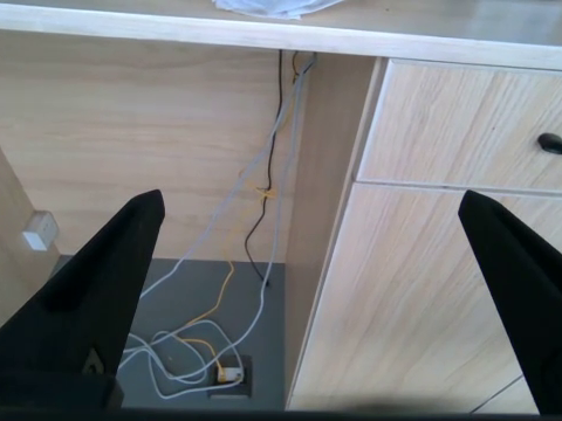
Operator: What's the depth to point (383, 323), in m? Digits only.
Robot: 0.580
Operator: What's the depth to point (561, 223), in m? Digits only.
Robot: 0.415
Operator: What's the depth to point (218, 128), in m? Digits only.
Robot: 0.907
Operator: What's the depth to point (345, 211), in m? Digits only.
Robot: 0.403
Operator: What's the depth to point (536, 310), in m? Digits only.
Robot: 0.091
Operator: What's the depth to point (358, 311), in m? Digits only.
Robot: 0.557
